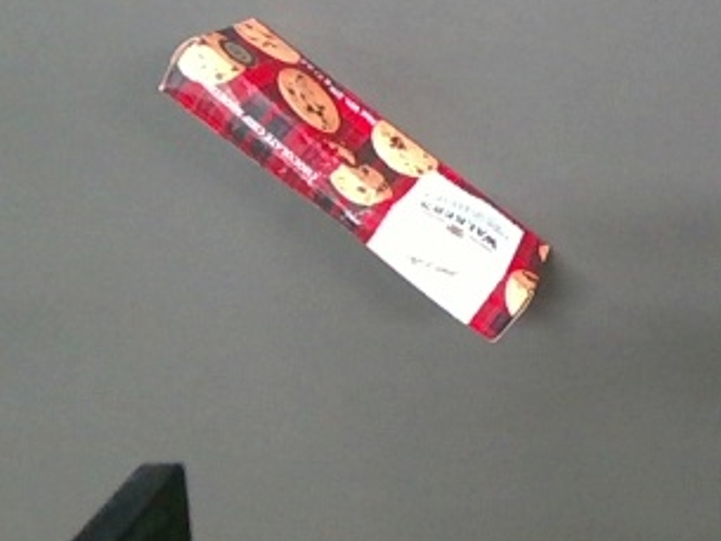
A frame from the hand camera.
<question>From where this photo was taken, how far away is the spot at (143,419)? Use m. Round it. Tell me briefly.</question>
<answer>The camera depth at the spot at (143,419) is 0.65 metres.</answer>
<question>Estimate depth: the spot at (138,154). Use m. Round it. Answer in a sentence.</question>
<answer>By my estimate, the spot at (138,154) is 0.59 metres from the camera.</answer>
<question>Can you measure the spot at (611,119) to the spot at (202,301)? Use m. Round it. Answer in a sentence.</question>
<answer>The spot at (202,301) lies at a distance from the spot at (611,119) of about 0.28 metres.</answer>
